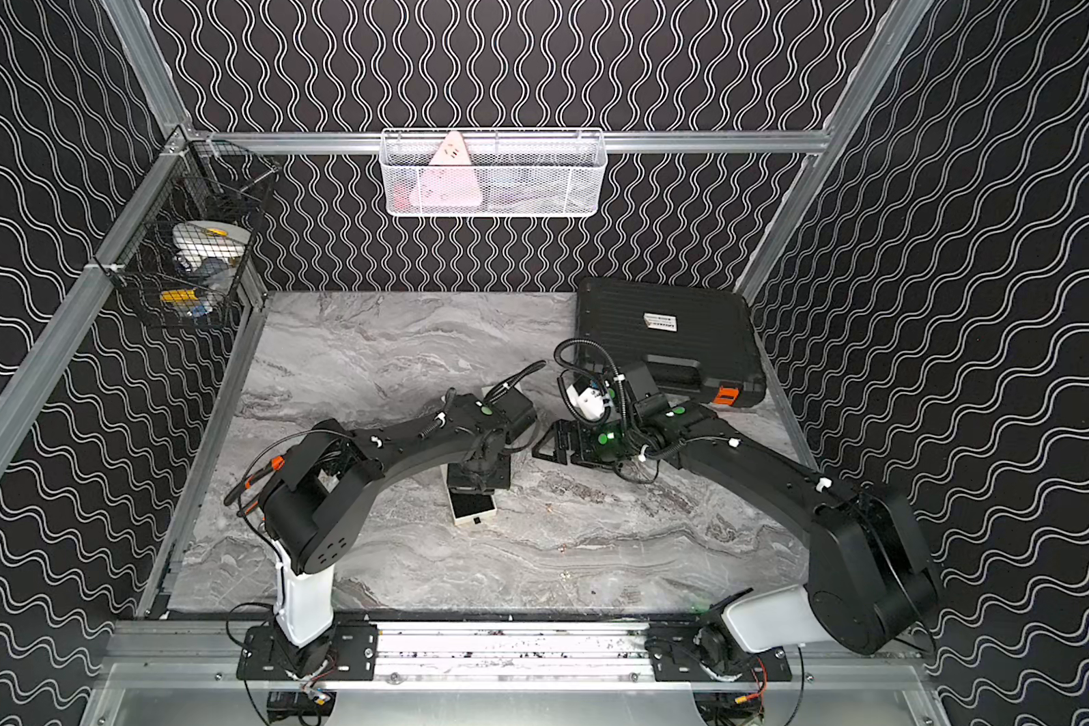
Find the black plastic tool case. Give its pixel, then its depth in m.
(709, 342), 1.051 m
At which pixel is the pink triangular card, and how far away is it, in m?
(450, 179), 0.879 m
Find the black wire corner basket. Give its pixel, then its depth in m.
(210, 274), 0.863 m
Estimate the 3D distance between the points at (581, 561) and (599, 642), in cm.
12.1
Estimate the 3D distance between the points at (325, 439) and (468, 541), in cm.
45.4
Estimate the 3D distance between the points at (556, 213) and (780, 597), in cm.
66.8
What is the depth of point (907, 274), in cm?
78.2
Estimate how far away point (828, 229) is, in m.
0.97
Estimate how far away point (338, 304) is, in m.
1.22
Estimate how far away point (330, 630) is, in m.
0.66
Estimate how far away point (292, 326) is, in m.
1.17
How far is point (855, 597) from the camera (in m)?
0.43
